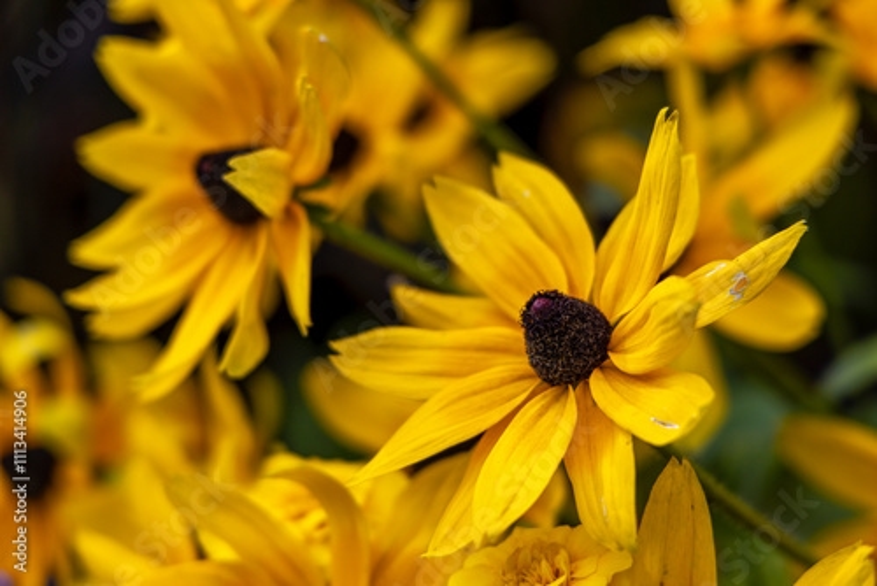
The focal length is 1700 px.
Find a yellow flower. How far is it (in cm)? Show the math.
Location: (558, 341)
Edges: (369, 478), (695, 179)
Apparent span = sqrt((695 - 369)^2 + (478 - 179)^2) = 442 px
Real span ≈ 7.3 cm
Depth = focal length * real span / apparent span = 1700 * 7.3 / 442 = 28.1 cm
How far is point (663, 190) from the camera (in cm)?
26.9
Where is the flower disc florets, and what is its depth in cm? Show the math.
Location: (563, 337)
Edges: (535, 293), (590, 374)
Apparent span = sqrt((590 - 535)^2 + (374 - 293)^2) = 98 px
Real span ≈ 1.6 cm
Depth = focal length * real span / apparent span = 1700 * 1.6 / 98 = 27.8 cm
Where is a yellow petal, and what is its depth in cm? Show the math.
Location: (642, 227)
Edges: (611, 321), (677, 114)
Apparent span = sqrt((677 - 611)^2 + (321 - 114)^2) = 217 px
Real span ≈ 3.6 cm
Depth = focal length * real span / apparent span = 1700 * 3.6 / 217 = 28.2 cm
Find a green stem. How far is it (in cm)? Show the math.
Location: (744, 511)
Edges: (655, 448), (812, 564)
Apparent span = sqrt((812 - 655)^2 + (564 - 448)^2) = 195 px
Real span ≈ 3.3 cm
Depth = focal length * real span / apparent span = 1700 * 3.3 / 195 = 28.8 cm
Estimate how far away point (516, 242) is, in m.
0.298
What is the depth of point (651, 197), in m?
0.274
